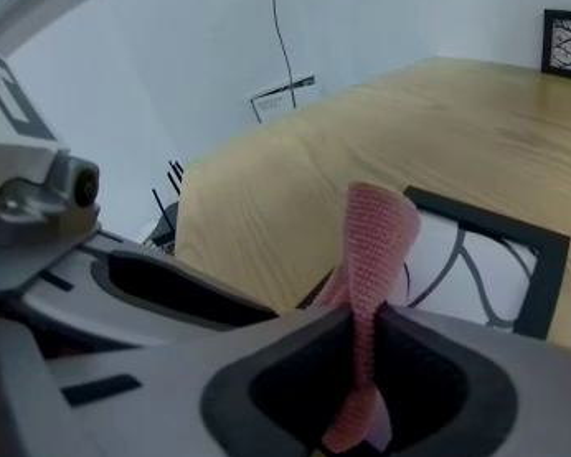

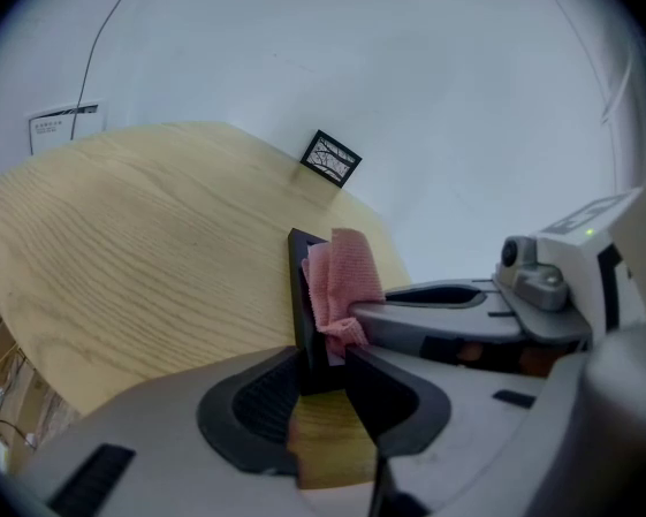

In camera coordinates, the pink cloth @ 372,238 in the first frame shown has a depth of 10.7 centimeters.
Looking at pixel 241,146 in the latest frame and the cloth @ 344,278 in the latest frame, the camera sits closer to the cloth @ 344,278 in the latest frame.
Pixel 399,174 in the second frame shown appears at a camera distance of 47.5 centimeters.
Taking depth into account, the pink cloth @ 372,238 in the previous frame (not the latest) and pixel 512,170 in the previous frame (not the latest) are 15.2 centimeters apart.
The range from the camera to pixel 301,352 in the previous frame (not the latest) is 7.6 centimeters.
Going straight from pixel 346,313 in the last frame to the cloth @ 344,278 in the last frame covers 2.6 centimeters.
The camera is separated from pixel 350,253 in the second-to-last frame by 11.1 centimeters.
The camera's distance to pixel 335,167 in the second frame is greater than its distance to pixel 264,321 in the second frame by 36.7 centimeters.
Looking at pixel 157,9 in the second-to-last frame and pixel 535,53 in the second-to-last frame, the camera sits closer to pixel 535,53 in the second-to-last frame.
